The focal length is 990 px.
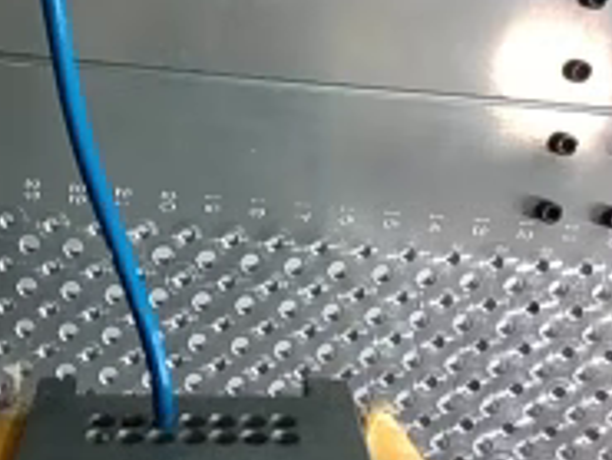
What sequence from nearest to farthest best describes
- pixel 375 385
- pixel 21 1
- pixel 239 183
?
pixel 21 1 < pixel 239 183 < pixel 375 385

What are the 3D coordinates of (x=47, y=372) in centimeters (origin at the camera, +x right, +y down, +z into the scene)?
(-11.9, 6.6, 44.9)

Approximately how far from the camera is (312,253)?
17.80 inches

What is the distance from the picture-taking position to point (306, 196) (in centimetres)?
44.6

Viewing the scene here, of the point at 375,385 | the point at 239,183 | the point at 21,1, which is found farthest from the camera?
the point at 375,385

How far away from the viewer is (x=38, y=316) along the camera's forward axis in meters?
0.44

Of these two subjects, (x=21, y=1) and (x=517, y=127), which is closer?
(x=21, y=1)

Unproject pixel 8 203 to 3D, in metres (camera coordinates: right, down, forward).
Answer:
(-0.130, -0.012, 0.428)

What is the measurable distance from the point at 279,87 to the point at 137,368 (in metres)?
0.14

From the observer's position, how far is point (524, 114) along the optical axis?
0.45m

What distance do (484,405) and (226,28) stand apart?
213 mm

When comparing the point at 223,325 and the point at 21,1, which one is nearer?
the point at 21,1

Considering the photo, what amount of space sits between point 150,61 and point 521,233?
0.594 ft

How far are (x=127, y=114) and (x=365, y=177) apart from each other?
10.8 centimetres

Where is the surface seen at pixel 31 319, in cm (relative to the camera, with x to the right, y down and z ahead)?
(-12.5, 4.0, 44.2)

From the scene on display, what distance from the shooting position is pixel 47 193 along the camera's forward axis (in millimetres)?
429

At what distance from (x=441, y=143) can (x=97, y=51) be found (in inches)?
6.03

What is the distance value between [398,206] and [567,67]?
89 mm

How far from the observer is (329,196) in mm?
447

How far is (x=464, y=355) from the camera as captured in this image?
1.555 feet

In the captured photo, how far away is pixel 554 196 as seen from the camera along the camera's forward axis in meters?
0.46

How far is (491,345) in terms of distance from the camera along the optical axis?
0.47m
